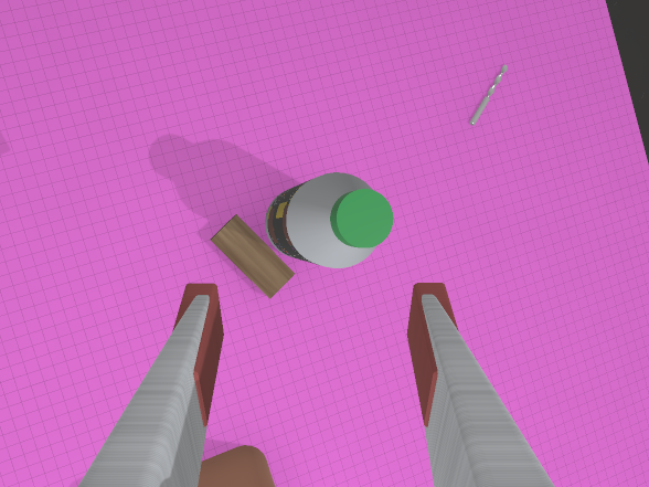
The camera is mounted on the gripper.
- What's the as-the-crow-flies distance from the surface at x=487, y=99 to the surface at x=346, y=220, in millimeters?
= 267
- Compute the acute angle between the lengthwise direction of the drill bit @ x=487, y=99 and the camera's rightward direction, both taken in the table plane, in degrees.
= 58
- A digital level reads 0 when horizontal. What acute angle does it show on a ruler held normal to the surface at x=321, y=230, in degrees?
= 25
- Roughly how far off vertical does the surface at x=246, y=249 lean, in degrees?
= 90
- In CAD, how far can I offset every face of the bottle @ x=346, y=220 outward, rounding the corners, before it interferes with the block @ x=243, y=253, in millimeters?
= 4
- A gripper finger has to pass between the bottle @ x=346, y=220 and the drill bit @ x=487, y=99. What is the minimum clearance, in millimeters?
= 145
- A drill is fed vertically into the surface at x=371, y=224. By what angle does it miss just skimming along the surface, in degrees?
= 90
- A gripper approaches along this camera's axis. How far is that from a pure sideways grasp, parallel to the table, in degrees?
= 76
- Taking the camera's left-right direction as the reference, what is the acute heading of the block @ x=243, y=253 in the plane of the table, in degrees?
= 45
